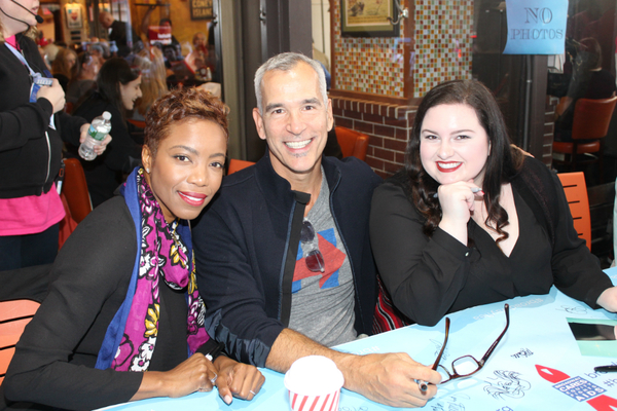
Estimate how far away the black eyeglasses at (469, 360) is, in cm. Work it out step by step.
Endpoints: (507, 303), (441, 383)
Physical size ≈ 26.9 cm
Size in the image = √((507 − 441)² + (383 − 303)²) = 104 px
Focal length ≈ 490 px
Distance = focal length × physical size ÷ size in the image = 490 × 26.9 ÷ 104 = 126.7 cm
